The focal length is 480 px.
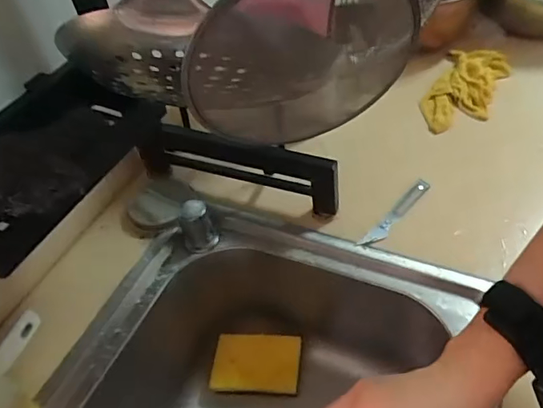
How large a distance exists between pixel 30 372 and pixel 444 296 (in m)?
0.438

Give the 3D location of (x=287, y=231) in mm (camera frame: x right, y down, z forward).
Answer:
(23, 33, 598)

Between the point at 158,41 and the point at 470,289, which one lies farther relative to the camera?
the point at 470,289

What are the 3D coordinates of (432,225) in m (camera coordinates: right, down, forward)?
(0.202, 0.027, 0.580)

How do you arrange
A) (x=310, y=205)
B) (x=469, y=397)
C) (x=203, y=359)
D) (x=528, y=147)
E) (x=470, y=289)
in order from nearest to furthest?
(x=469, y=397)
(x=470, y=289)
(x=310, y=205)
(x=528, y=147)
(x=203, y=359)

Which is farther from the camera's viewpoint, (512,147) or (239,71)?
(512,147)

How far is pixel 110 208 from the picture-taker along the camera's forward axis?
0.644m

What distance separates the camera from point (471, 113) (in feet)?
2.253

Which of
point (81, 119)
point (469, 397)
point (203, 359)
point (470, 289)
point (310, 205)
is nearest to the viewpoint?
point (469, 397)

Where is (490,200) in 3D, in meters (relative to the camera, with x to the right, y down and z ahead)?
(0.287, -0.004, 0.596)

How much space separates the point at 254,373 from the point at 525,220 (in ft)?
1.309

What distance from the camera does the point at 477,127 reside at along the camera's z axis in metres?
0.674

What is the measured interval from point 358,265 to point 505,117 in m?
0.353

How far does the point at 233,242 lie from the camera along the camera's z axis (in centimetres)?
60.4

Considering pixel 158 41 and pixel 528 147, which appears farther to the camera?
pixel 528 147

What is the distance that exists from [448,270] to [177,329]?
0.428m

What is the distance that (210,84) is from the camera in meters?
0.267

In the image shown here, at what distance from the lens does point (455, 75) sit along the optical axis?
28.65 inches

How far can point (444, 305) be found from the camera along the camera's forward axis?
51.3cm

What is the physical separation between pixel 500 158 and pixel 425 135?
111 millimetres

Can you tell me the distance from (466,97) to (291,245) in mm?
368

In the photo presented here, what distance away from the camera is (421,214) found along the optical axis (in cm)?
59.1

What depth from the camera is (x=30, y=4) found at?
510mm
